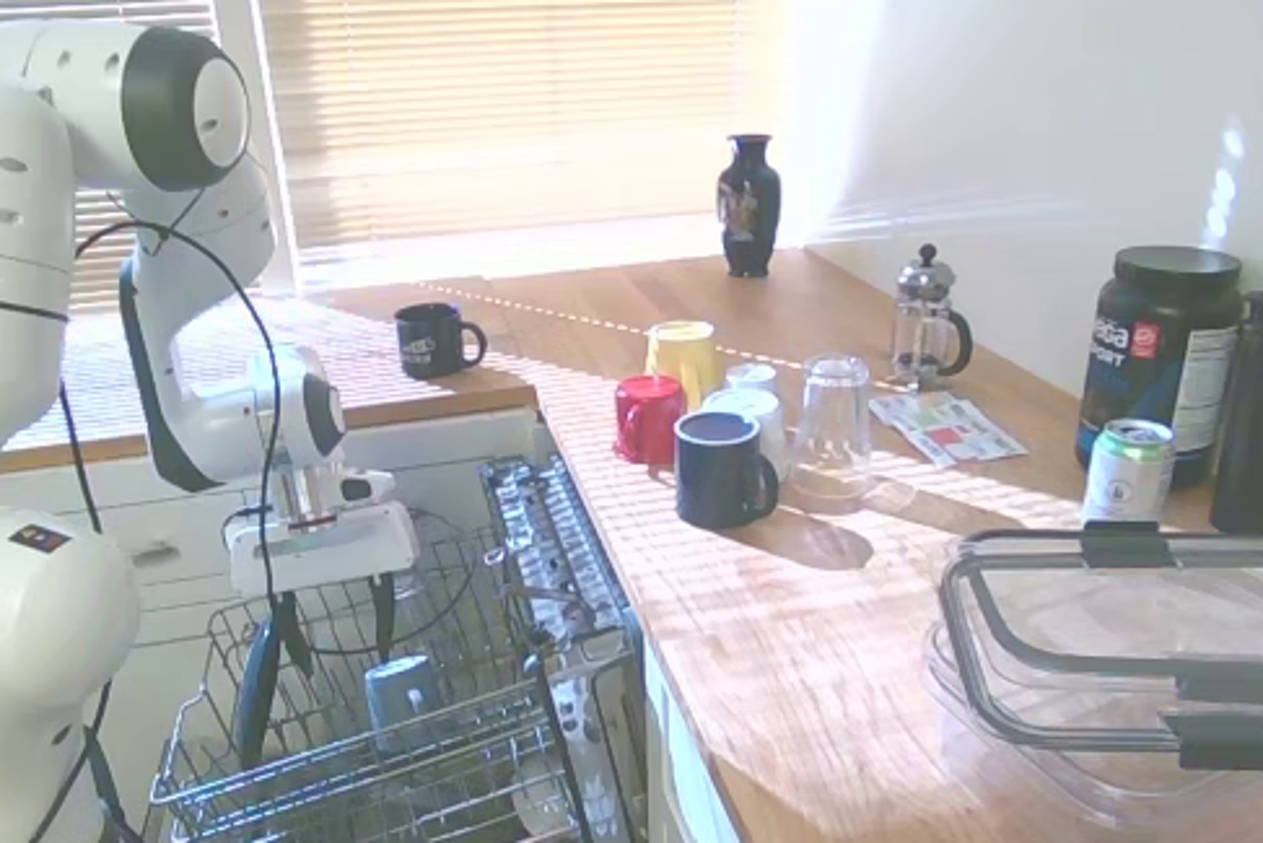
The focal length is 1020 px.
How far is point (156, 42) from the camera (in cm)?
63.1
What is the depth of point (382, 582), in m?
1.09
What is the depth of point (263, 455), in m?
0.97
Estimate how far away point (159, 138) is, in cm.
63.2
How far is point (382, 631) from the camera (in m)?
1.09
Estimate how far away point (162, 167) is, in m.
0.65
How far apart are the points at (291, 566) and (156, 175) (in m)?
0.54
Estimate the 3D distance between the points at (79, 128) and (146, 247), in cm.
18.9
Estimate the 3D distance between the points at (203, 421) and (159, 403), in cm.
4.7
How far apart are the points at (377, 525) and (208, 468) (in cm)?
19.1
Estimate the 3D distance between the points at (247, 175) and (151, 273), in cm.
11.7
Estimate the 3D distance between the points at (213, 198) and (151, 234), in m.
0.06
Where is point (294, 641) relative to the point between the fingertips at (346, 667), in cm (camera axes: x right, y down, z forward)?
-5.4, -3.0, -0.9
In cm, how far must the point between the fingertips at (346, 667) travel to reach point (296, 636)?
6.3
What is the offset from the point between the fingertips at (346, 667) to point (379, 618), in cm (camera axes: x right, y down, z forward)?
3.9, -5.6, -1.5
